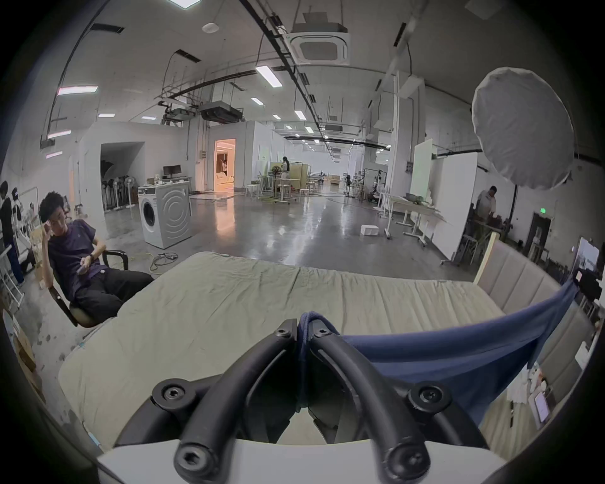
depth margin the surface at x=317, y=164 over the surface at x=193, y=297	20 feet
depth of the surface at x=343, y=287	3 feet
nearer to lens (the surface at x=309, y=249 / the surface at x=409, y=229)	the surface at x=309, y=249
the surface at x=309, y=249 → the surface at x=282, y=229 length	3 feet
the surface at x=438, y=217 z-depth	9 feet
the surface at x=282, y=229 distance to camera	10 feet
